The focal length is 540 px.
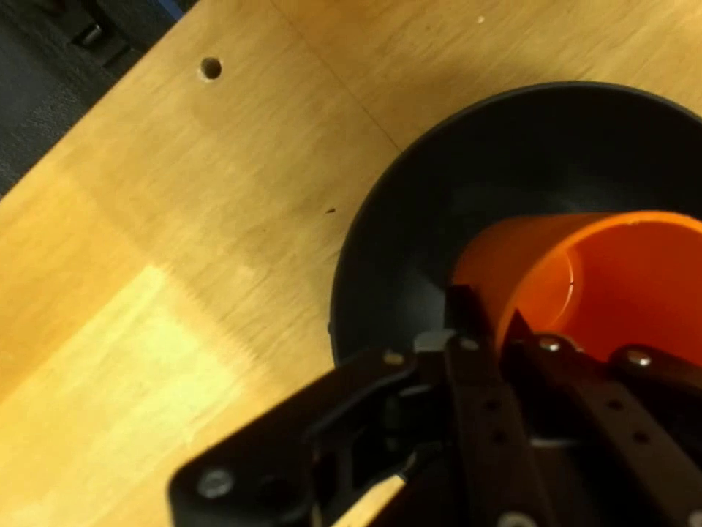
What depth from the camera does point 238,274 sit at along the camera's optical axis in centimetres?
26.2

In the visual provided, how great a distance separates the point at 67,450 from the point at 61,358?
50mm

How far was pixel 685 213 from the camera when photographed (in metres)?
0.209

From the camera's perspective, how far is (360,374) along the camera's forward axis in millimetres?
114

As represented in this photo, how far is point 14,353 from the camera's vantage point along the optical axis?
27.4 cm

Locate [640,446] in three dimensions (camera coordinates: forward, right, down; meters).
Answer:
(0.083, 0.046, 0.029)

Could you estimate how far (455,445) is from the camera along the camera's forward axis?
8.7cm

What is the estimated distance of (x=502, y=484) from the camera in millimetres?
74

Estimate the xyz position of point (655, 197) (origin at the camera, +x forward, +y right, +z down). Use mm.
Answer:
(214, 126, -27)

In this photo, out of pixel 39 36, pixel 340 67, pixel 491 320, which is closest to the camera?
pixel 491 320

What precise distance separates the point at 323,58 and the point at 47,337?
189 mm

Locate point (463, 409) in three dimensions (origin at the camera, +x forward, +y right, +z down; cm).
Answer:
(9.4, 2.0, 2.6)

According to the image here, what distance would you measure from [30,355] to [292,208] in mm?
149

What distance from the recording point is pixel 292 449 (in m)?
0.092

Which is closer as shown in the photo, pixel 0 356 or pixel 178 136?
pixel 178 136

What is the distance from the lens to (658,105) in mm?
178

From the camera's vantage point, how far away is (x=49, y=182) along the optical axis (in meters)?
0.258

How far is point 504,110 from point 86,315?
21.5 centimetres

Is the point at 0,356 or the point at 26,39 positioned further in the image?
the point at 26,39

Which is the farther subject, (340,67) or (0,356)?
(0,356)

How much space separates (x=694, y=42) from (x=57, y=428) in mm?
357

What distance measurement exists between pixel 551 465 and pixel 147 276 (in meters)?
0.221

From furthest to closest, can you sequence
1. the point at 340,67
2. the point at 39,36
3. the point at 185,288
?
1. the point at 39,36
2. the point at 185,288
3. the point at 340,67
